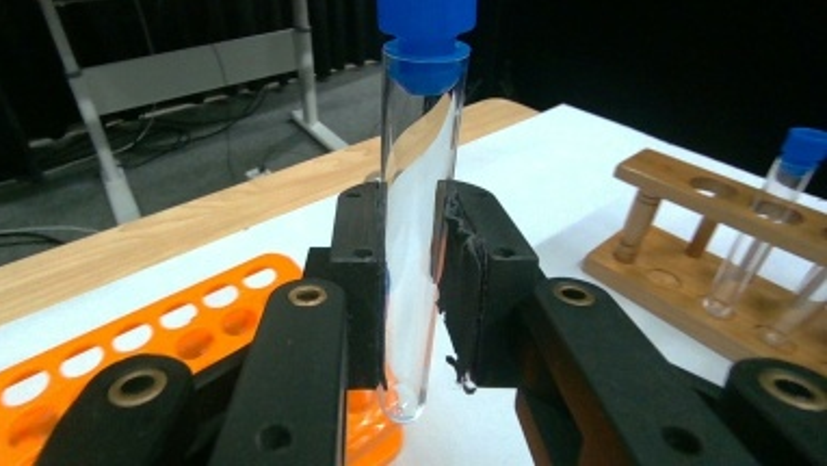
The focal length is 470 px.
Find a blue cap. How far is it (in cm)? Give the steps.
Location: (802, 146)
Edges: (804, 128), (804, 170)
Size in the image = 170 - 128 = 42 px
Physical size ≈ 1.9 cm
Distance from the camera = focal length * physical size / size in the image = 470 * 1.9 / 42 = 21.3 cm
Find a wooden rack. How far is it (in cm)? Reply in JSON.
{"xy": [659, 267], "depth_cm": 30.4}
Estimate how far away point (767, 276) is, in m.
0.312
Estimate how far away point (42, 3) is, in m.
1.239
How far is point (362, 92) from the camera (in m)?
2.219
